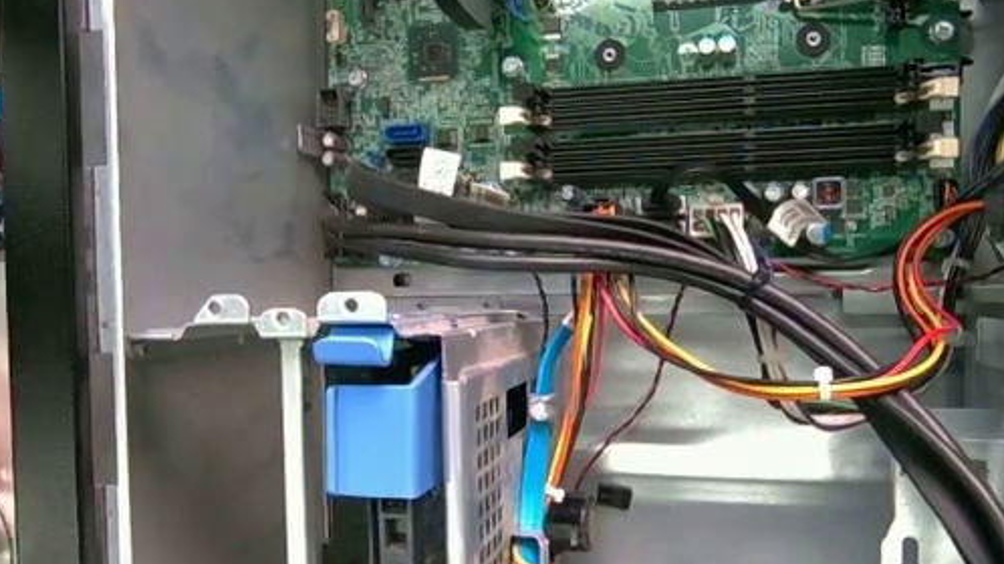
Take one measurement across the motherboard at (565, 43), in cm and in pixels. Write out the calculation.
Physical size: about 24.2 cm
Opposite edges: (329, 43), (960, 43)
Apparent size = 960 - 329 = 631 px
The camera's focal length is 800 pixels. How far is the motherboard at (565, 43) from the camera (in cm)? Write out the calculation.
Distance from the camera = focal length * physical size / apparent size = 800 * 24.2 / 631 = 30.7 cm
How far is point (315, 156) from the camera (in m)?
0.33
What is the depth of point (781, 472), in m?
0.32
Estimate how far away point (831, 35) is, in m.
0.29
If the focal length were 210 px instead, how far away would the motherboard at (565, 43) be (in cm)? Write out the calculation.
Distance from the camera = focal length * physical size / apparent size = 210 * 24.2 / 631 = 8.1 cm
